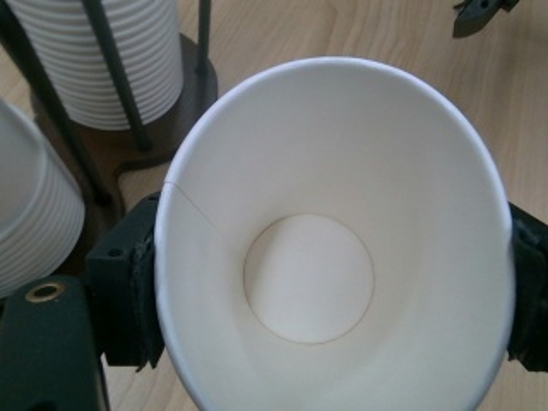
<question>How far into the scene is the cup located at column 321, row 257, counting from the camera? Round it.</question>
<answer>0.13 metres</answer>
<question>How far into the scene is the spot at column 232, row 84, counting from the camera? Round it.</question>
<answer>0.25 metres</answer>
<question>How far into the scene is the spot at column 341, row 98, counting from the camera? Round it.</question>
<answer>0.09 metres</answer>
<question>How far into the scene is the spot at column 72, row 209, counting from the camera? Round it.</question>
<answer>0.17 metres</answer>
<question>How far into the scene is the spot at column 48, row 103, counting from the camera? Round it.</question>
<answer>0.12 metres</answer>
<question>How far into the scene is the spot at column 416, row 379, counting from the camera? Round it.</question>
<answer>0.08 metres</answer>
